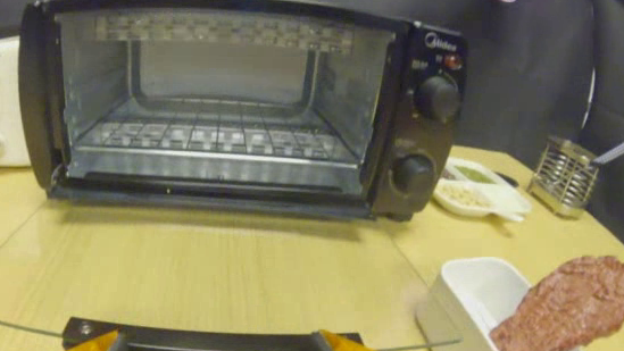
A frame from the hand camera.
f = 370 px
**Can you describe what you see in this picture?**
A countertop appliance sits on a light wooden table, with a few containers, some food and a metal rack to its right.

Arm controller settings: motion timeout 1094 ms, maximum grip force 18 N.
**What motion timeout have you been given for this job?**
1094 ms

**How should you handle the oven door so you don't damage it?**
Move it slowly, without forcing it.

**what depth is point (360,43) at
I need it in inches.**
Around 12.7 inches.

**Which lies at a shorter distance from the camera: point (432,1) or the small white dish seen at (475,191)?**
The small white dish seen at (475,191).

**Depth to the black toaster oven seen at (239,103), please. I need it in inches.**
Around 18.6 inches.

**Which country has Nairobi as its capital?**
Kenya

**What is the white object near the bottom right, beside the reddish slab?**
It is a white open-topped container.

